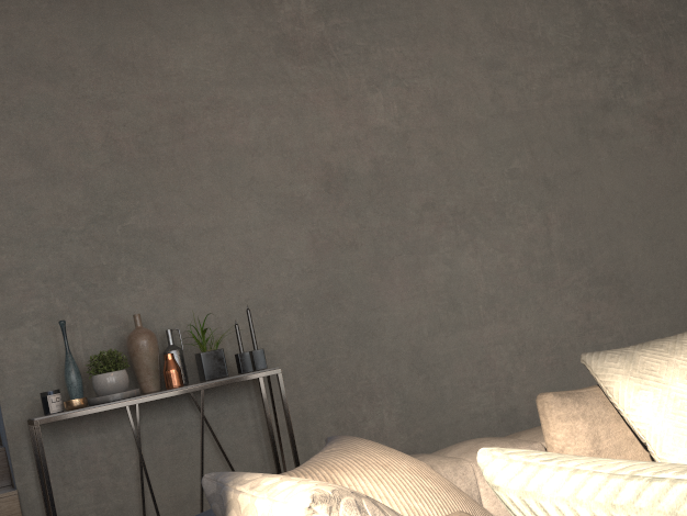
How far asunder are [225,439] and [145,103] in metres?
1.64

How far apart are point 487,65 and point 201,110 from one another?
1652mm

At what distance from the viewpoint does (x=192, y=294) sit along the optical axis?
4.56 m

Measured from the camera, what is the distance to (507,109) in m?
5.40

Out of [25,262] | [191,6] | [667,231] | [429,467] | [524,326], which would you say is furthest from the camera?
[667,231]

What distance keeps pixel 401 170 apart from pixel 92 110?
160cm

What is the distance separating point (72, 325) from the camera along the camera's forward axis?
4.32m

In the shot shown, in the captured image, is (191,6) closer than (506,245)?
Yes

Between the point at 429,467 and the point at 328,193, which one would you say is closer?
the point at 429,467

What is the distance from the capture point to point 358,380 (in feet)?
15.9

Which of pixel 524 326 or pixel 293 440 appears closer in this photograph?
pixel 293 440

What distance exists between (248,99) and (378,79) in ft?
2.38

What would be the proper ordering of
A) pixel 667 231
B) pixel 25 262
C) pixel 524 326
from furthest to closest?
1. pixel 667 231
2. pixel 524 326
3. pixel 25 262

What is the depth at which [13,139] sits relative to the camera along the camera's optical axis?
4339mm

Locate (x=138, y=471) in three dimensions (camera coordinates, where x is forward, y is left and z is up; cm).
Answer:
(434, 94, -98)

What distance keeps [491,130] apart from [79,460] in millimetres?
2766

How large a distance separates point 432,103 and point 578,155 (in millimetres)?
935

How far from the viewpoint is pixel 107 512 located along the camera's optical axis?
4.26 metres

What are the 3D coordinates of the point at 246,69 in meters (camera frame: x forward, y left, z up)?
(4.83, 0.48, 0.93)

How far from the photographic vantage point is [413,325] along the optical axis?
4995 millimetres

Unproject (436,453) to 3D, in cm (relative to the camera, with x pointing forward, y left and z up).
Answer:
(247, -24, -50)

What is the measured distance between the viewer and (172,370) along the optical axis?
4.20m

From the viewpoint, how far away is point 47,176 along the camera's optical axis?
4373 millimetres
